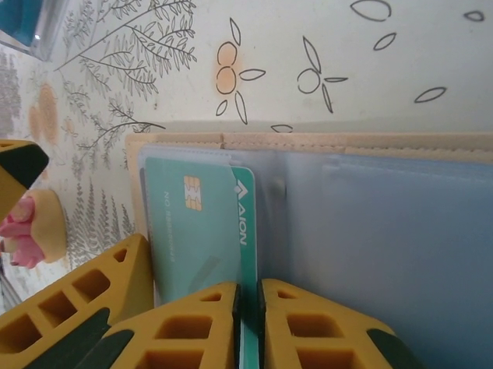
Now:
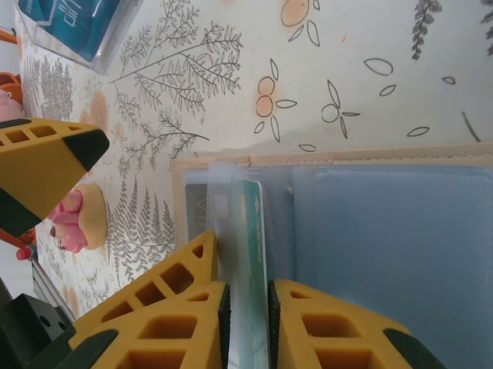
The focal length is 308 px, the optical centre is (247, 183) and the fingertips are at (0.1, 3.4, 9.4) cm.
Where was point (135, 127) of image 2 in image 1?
[86, 120]
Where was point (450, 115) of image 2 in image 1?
[477, 68]
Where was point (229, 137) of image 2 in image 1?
[187, 123]
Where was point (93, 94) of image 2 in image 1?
[39, 86]
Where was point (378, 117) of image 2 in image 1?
[374, 81]
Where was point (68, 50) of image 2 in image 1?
[7, 36]
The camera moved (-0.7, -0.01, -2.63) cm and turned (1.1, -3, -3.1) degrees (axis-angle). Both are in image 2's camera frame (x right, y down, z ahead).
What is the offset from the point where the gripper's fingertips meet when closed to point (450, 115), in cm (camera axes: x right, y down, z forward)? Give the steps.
Same point in image 1: (477, 68)
Lens distortion: small
Without the rotation = (477, 68) rotated by (-1.1, 3, 3.1) degrees = (508, 83)
Shift in x = 508 - 450 = 58 px
Pixels from centre = 508 - 247 = 261 px
Depth = (focal length × move right - pixels from centre × move ahead) / shift = (308 × (-0.7) - 261 × (-2.63)) / 58 = (-215.6 - (-686.43)) / 58 = 470.83 / 58 = 8.1 cm
Right of the camera = (x - centre x) × depth / focal length = (450 - 247) × 8.1 / 308 = 5.3 cm
Down from the camera = (y - centre y) × depth / focal length = (115 - 183) × 8.1 / 308 = -1.8 cm
From the fingertips = (right, down, depth) - fingertips = (5.3, -1.8, 8.1) - (0.1, 3.4, 9.4) = (5.2, -5.2, -1.3) cm
Between the fingers? no
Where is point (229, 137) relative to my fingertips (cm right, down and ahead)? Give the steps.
Same point in image 1: (187, 123)
Lens distortion: small
Without the rotation = (187, 123) rotated by (-1.1, 3, 3.1) degrees = (207, 127)
Shift in x = 207 - 229 = -22 px
Pixels from centre = 207 - 247 = -40 px
Depth = (focal length × move right - pixels from centre × move ahead) / shift = (308 × (-0.7) - (-40) × (-2.63)) / (-22) = (-215.6 - 105.2) / (-22) = -320.8 / (-22) = 14.6 cm
Right of the camera = (x - centre x) × depth / focal length = (229 - 247) × 14.6 / 308 = -0.9 cm
Down from the camera = (y - centre y) × depth / focal length = (137 - 183) × 14.6 / 308 = -2.2 cm
From the fingertips = (right, down, depth) - fingertips = (-0.9, -2.2, 14.6) - (0.1, 3.4, 9.4) = (-1.0, -5.6, 5.2) cm
Between the fingers? no
